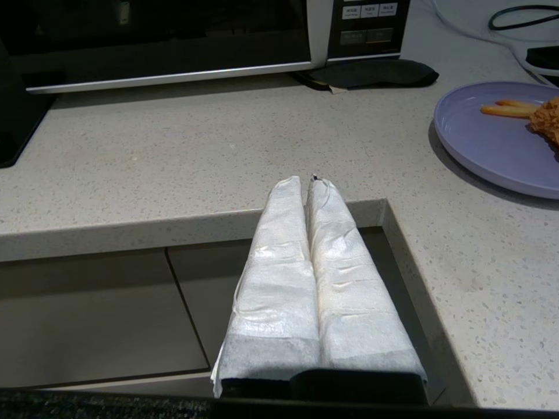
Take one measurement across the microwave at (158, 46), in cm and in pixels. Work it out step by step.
Real size: about 48.4 cm
Edge pixels: (5, 46), (400, 46)
Size in pixels = 400 - 5 = 395 px
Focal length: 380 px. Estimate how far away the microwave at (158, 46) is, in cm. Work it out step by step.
Depth = focal length * real size / size in pixels = 380 * 48.4 / 395 = 46.6 cm
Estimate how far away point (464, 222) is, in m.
0.332
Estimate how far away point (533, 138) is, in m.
0.414
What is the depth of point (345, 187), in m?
0.370
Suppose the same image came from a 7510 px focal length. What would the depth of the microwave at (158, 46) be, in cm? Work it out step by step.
Depth = focal length * real size / size in pixels = 7510 * 48.4 / 395 = 920.2 cm
